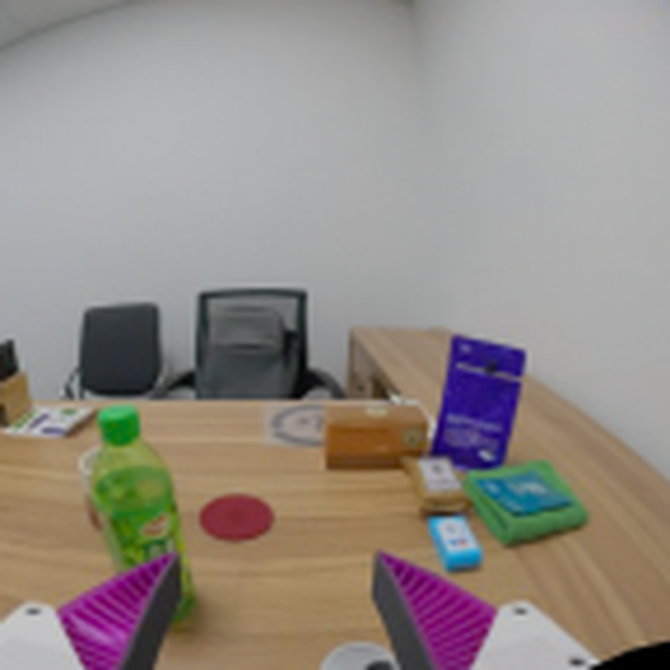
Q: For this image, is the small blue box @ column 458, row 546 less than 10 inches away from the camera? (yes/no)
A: No.
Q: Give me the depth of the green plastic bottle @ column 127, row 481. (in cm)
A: I'd say 23.7 centimetres.
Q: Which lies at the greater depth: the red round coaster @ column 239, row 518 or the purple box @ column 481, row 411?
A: the purple box
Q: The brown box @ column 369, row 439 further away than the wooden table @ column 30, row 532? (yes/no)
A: Yes.
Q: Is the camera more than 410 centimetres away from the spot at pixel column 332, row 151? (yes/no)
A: No.
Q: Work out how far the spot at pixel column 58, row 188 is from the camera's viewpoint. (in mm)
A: Around 1542 millimetres.
